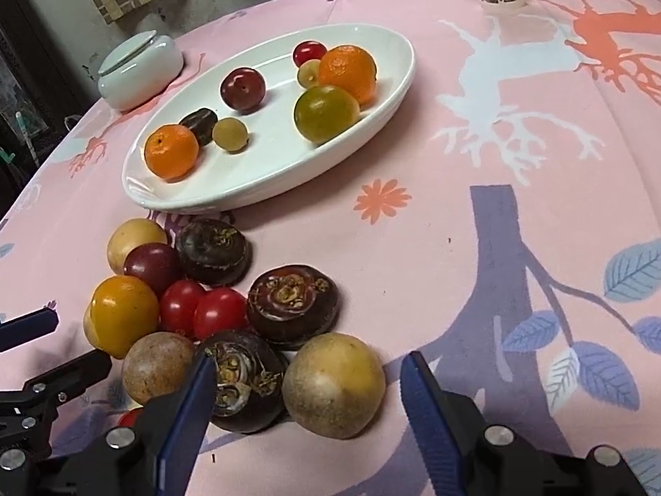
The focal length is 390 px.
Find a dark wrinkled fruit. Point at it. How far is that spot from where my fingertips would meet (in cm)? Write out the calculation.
Where the fingertips would meet: pixel (313, 369), depth ≈ 12.9 cm
Dark wrinkled fruit: pixel (292, 301), depth ≈ 17.4 cm
Ahead = object depth - fingertip depth = 17.4 - 12.9 = 4.5 cm
Right of the fingertips ≈ -0.9 cm
Down from the fingertips ≈ -1.9 cm
Distance = sqrt(ahead^2 + right^2 + down^2) = sqrt(4.5^2 + (-0.9)^2 + (-1.9)^2) = 5.0 cm
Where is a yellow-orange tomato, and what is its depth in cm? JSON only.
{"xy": [123, 316], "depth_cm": 17.6}
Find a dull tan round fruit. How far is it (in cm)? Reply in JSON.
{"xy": [155, 367], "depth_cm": 16.4}
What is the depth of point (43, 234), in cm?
37.6
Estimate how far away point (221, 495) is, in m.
0.147
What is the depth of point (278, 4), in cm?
55.5
